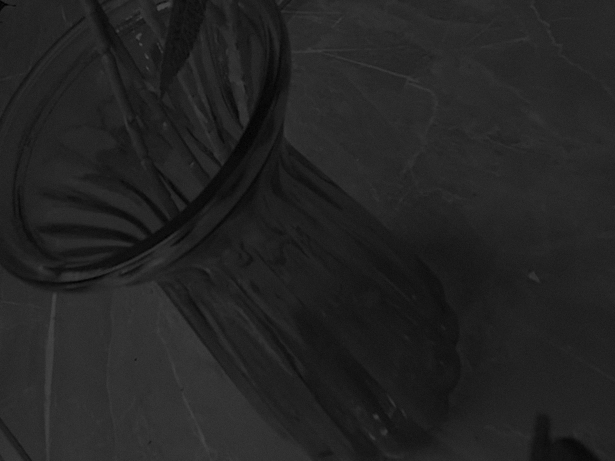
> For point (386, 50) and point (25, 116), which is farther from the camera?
point (386, 50)
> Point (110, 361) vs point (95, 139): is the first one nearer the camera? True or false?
false
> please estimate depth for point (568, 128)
355 mm
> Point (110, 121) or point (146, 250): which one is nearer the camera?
point (146, 250)
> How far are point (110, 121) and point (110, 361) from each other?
244 mm
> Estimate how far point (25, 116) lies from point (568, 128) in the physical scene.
290 mm
